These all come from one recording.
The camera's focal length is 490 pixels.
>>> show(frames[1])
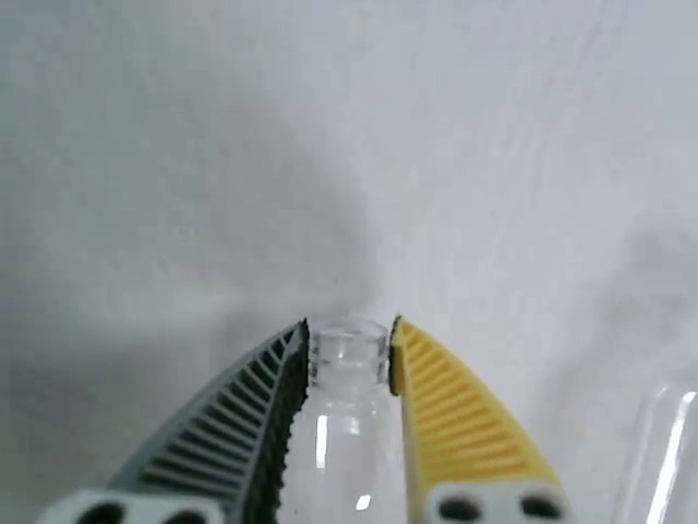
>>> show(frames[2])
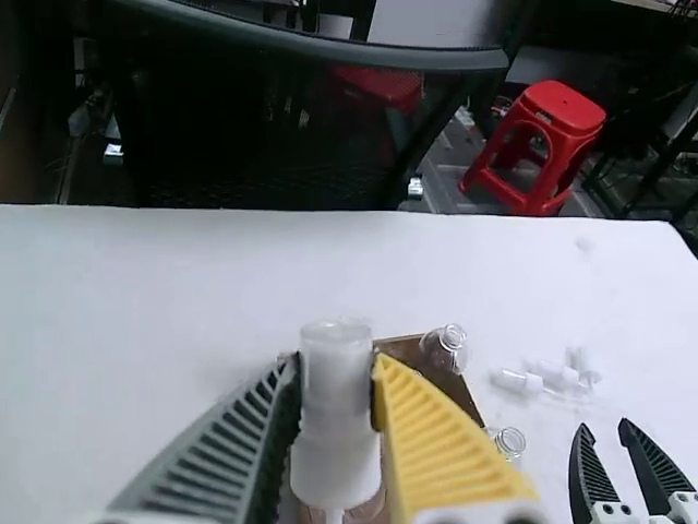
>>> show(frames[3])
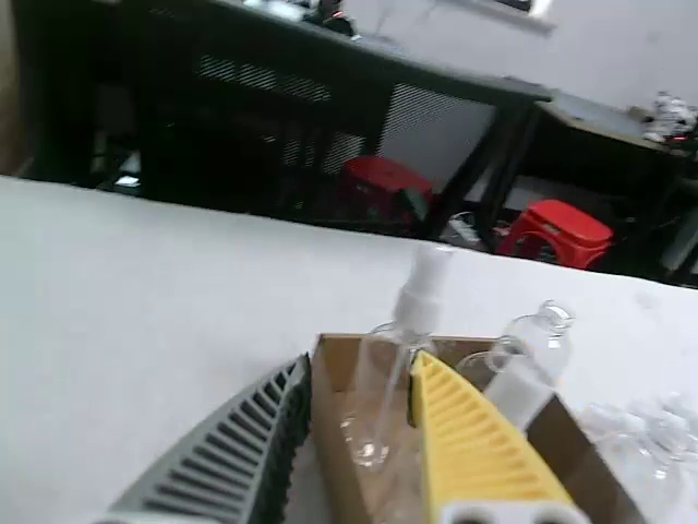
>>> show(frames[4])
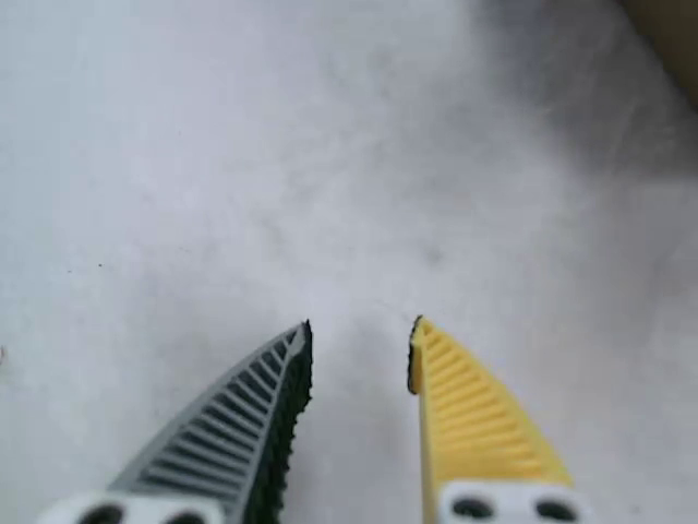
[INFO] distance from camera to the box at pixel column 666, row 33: 15.8 cm
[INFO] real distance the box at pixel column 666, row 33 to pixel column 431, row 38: 8.4 cm
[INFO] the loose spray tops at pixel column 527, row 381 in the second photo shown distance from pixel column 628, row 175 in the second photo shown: 187.1 cm
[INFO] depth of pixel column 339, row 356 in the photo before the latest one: 34.8 cm
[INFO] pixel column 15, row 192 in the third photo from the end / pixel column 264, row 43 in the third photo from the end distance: 96.5 cm
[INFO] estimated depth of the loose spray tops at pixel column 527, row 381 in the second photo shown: 50.0 cm
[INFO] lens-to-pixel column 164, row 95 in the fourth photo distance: 25.6 cm
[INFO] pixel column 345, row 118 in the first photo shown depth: 13.8 cm
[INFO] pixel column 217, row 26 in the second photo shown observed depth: 53.3 cm
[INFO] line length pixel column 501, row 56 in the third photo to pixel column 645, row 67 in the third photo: 75.5 cm
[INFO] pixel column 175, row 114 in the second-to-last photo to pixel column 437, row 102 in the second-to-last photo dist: 32.9 cm
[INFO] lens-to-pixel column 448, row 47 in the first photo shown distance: 13.6 cm
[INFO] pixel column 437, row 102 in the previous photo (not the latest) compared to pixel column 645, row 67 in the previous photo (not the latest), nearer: Pixel column 437, row 102 in the previous photo (not the latest)
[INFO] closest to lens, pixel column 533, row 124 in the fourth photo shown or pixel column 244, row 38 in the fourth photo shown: Pixel column 533, row 124 in the fourth photo shown
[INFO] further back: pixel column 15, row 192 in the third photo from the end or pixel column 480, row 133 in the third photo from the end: Pixel column 480, row 133 in the third photo from the end
